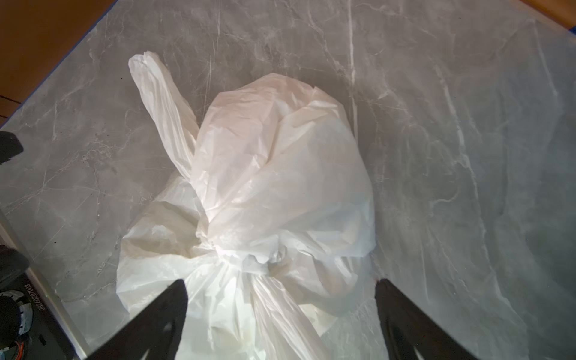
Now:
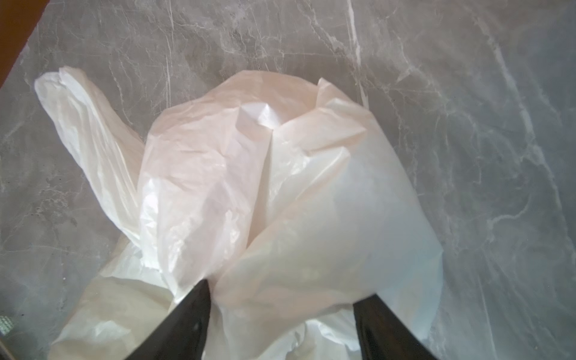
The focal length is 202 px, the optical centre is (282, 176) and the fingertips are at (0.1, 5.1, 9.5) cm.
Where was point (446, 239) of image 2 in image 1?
[401, 212]
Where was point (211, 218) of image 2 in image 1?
[246, 155]
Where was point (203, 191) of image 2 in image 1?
[247, 138]
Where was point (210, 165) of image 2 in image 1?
[253, 126]
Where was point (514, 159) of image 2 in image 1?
[451, 162]
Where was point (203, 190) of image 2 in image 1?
[247, 138]
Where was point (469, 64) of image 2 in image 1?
[427, 94]
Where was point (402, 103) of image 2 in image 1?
[380, 114]
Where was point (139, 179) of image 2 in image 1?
[202, 128]
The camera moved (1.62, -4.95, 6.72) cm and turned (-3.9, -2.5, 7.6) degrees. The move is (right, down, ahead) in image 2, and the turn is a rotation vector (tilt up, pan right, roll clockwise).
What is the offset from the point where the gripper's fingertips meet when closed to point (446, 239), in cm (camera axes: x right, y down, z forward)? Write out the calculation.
Match in image 1: (401, 212)
Lens distortion: small
Corrected for the turn = (401, 212) rotated by (3.9, 2.5, -7.6) degrees = (415, 182)
Disparity in y = 182 − 239 = -57 px
Pixels from centre = 182 − 176 = 6 px
Depth = (focal length × move down − pixels from centre × move ahead) ÷ disparity = (202 × (-4.95) − 6 × 6.72) ÷ (-57) = (-999.9 − 40.32) ÷ (-57) = -1040.22 ÷ (-57) = 18.2 cm
Right of the camera ≈ 14.8 cm
Down from the camera ≈ 5.3 cm
Offset = (right, down, depth) − fingertips = (14.8, 5.3, 18.2) − (0.1, 5.1, 9.5) = (14.7, 0.2, 8.7) cm
Would the fingertips close on that exact spot? no
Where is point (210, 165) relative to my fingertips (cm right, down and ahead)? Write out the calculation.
Match in image 1: (253, 126)
Lens distortion: small, but non-square pixels can throw off triangulation
Estimated depth ≈ 8.7 cm
Right of the camera = (x − centre x) × depth ÷ focal length = (210 − 282) × 8.7 ÷ 202 = -3.1 cm
Down from the camera = (y − centre y) × depth ÷ focal length = (165 − 176) × 8.7 ÷ 202 = -0.5 cm
Offset = (right, down, depth) − fingertips = (-3.1, -0.5, 8.7) − (0.1, 5.1, 9.5) = (-3.2, -5.6, -0.8) cm
Would the fingertips close on that exact spot? no
